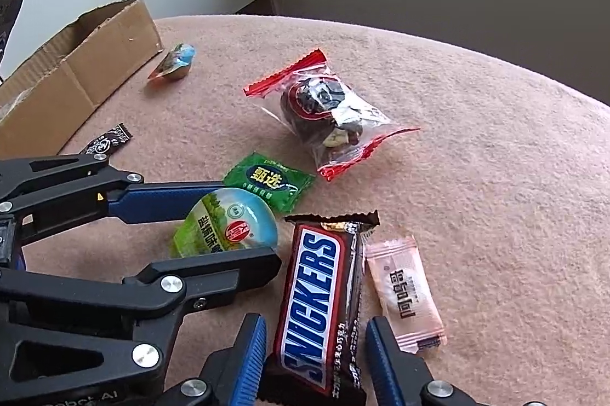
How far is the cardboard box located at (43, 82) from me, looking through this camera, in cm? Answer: Along the camera's viewing axis, the cardboard box located at (43, 82) is 17.6 centimetres out.
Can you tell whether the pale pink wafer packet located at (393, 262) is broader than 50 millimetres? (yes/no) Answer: No
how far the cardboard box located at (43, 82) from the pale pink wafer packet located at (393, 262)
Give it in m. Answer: The distance separating the cardboard box located at (43, 82) and the pale pink wafer packet located at (393, 262) is roughly 0.276 metres.
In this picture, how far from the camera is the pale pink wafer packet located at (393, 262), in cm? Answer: From the viewpoint of this photo, the pale pink wafer packet located at (393, 262) is 13.7 centimetres away.
